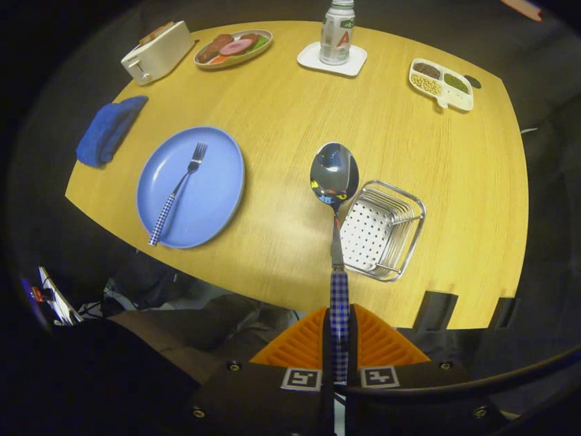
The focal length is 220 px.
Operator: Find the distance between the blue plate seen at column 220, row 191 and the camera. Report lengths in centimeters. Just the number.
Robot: 33.0
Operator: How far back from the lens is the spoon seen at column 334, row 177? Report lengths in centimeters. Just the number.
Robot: 17.5
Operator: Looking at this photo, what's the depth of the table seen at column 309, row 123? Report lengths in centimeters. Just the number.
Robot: 34.1
